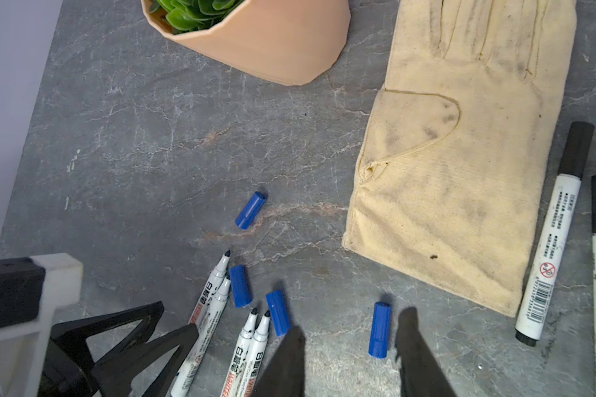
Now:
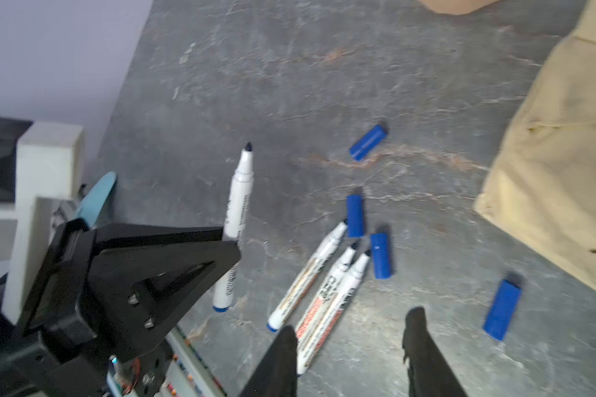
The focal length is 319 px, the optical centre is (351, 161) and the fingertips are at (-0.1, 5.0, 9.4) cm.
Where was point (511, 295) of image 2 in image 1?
[384, 314]
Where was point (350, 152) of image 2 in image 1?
[236, 222]
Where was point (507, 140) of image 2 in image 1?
[355, 182]
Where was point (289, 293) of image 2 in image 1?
[202, 378]
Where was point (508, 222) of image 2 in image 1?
[369, 251]
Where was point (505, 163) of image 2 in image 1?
[357, 201]
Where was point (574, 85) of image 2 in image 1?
[391, 127]
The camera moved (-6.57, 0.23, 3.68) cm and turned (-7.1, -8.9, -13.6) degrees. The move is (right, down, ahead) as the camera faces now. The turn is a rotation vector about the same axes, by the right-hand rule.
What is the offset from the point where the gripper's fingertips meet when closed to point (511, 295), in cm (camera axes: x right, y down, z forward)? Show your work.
Match in image 1: (384, 314)
Lens distortion: small
Without the rotation = (384, 314) rotated by (7.1, 8.9, 13.6) degrees = (400, 280)
Disparity in x = 400 - 511 = -111 px
Pixels from centre = 400 - 351 = 49 px
Depth = (focal length · move right - pixels from centre · move ahead) / disparity = (319 · (-6.57) - 49 · 3.68) / (-111) = (-2095.83 - 180.32) / (-111) = -2276.15 / (-111) = 20.5 cm
Right of the camera ≈ 10.2 cm
Down from the camera ≈ 8.0 cm
From the fingertips = (right, down, depth) - fingertips = (10.2, 8.0, 20.5) - (-0.1, 5.0, 9.4) = (10.3, 3.0, 11.1) cm
Is that point where the fingertips would close? no
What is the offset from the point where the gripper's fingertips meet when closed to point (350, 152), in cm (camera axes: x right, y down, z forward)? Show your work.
Match in image 1: (236, 222)
Lens distortion: small
Without the rotation = (236, 222) rotated by (7.1, 8.9, 13.6) degrees = (284, 159)
Disparity in x = 284 - 350 = -66 px
Pixels from centre = 284 - 351 = -67 px
Depth = (focal length · move right - pixels from centre · move ahead) / disparity = (319 · (-6.57) - (-67) · 3.68) / (-66) = (-2095.83 - (-246.56)) / (-66) = -1849.27 / (-66) = 28.0 cm
Right of the camera = (x - centre x) · depth / focal length = (350 - 351) · 28.0 / 319 = -0.1 cm
Down from the camera = (y - centre y) · depth / focal length = (152 - 161) · 28.0 / 319 = -0.8 cm
From the fingertips = (right, down, depth) - fingertips = (-0.1, -0.8, 28.0) - (-0.1, 5.0, 9.4) = (0.0, -5.8, 18.6) cm
Is that point where the fingertips would close? no
